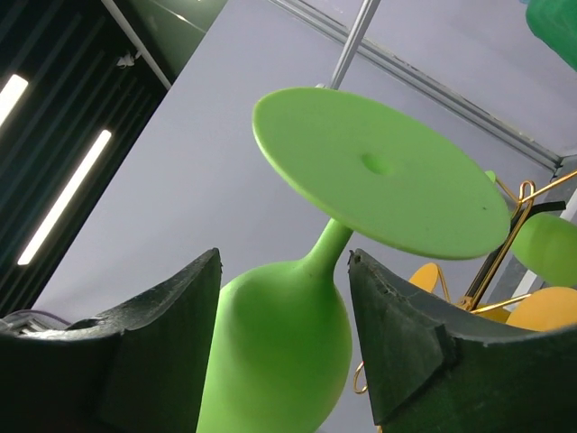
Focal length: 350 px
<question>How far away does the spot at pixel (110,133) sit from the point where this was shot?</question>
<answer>about 272.1 cm</answer>
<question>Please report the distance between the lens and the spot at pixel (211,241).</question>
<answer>about 87.1 cm</answer>
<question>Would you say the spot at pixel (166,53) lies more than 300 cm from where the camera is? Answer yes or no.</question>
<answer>no</answer>
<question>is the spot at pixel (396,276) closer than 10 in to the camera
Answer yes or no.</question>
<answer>yes</answer>
